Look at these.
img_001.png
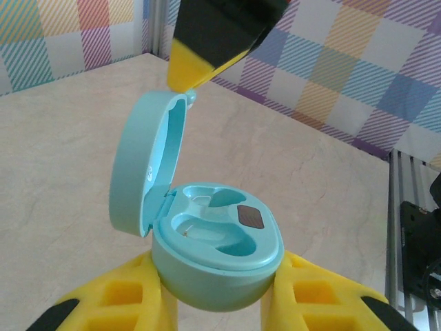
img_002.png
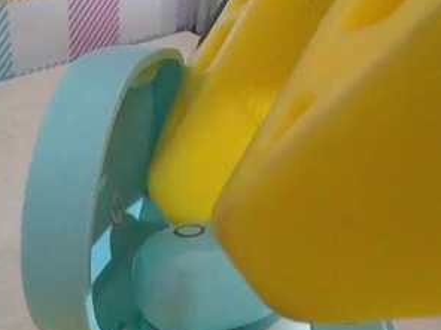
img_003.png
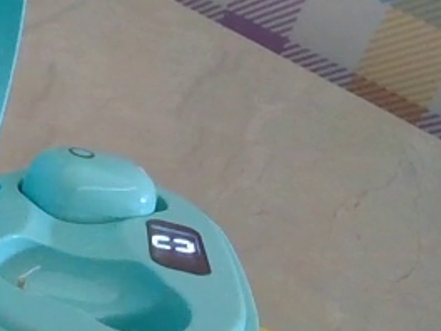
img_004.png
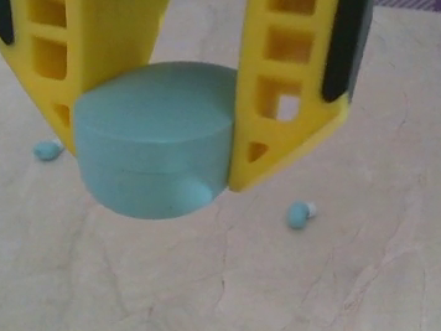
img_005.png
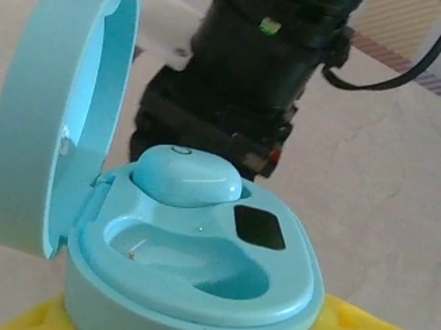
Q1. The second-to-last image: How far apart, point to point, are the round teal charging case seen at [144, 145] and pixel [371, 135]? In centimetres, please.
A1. 38.4cm

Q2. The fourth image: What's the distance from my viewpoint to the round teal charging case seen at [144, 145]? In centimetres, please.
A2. 10.7cm

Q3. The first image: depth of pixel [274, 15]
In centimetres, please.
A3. 17.3cm

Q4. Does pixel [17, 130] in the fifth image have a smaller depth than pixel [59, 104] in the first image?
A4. yes

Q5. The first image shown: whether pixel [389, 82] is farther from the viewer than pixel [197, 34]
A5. yes

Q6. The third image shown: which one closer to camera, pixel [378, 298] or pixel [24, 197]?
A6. pixel [24, 197]

